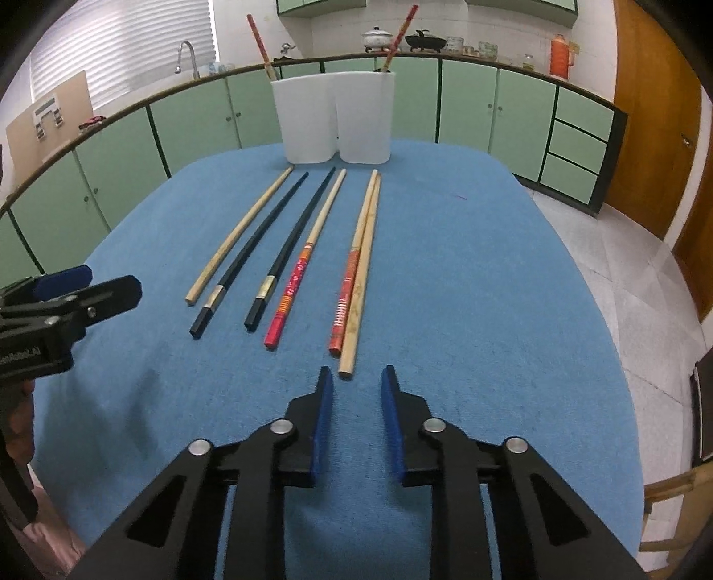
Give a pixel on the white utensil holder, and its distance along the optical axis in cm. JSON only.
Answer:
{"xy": [330, 118], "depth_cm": 28.2}

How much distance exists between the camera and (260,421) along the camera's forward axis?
0.118 m

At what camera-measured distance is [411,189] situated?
0.265 m

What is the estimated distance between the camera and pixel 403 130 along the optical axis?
1.660 m

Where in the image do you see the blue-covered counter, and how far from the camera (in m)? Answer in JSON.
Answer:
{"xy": [468, 290], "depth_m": 0.168}

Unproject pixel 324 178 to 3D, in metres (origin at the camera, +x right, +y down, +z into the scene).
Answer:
(-0.038, -0.147, 0.295)

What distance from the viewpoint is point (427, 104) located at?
1408 mm

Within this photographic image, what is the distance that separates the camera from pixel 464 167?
31.6cm

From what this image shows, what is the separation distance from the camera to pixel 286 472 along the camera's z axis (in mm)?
63

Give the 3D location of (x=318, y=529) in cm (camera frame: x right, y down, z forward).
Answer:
(-1.6, 9.3, 8.4)

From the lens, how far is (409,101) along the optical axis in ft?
4.780

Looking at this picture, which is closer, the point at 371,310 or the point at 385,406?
the point at 385,406

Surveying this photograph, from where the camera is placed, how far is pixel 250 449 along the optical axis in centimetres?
6.6

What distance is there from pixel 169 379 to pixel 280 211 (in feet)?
0.595

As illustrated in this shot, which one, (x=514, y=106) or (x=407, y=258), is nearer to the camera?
(x=407, y=258)

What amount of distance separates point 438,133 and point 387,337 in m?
1.887

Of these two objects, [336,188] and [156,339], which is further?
[336,188]

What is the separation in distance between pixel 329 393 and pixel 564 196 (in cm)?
191.9

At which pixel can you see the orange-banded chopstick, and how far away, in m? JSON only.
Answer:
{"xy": [350, 268], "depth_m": 0.181}

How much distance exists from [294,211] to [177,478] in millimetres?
238
